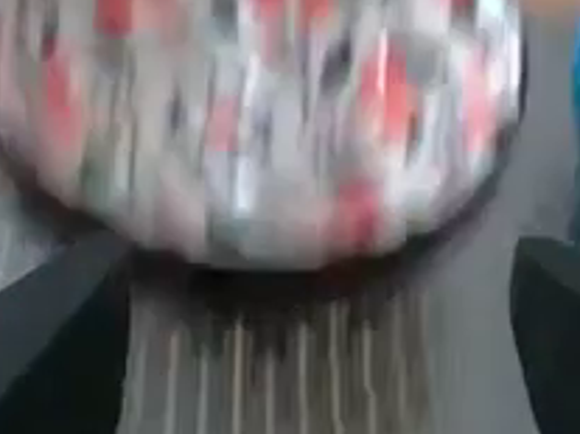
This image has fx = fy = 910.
Ranking pixel (77,393) and pixel (144,340) by depth, the farther comes out as pixel (144,340).
Comparing pixel (292,424) and pixel (516,63), the smaller distance from the camera belongs to pixel (516,63).
Comparing pixel (418,88) with pixel (37,421), the nearer to the camera is pixel (37,421).
